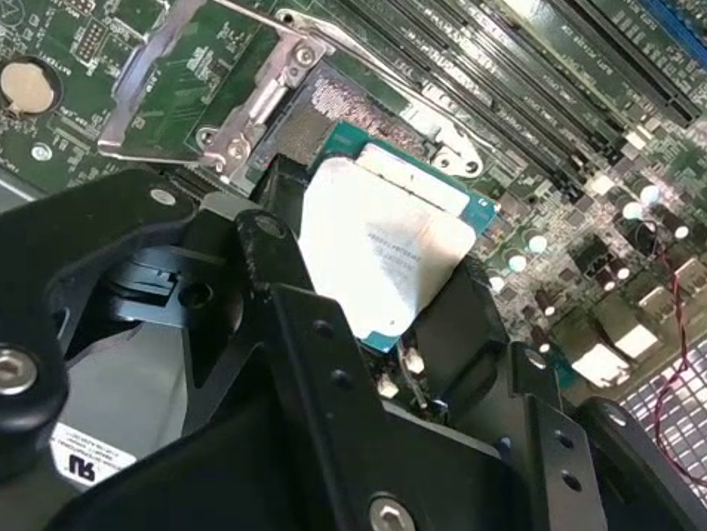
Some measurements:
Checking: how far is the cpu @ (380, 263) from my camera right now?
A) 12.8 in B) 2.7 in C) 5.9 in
C)
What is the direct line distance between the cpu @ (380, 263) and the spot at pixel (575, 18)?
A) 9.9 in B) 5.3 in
B)
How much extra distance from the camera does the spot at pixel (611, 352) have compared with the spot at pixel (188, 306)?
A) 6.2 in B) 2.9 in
A)
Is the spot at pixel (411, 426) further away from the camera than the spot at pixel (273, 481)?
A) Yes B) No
A)
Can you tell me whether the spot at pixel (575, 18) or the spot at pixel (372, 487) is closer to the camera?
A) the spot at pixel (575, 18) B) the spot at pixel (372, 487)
B)
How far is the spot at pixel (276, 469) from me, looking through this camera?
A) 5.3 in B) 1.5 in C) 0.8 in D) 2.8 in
D)
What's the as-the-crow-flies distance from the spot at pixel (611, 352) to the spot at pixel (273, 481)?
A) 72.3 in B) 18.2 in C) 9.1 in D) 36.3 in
C)
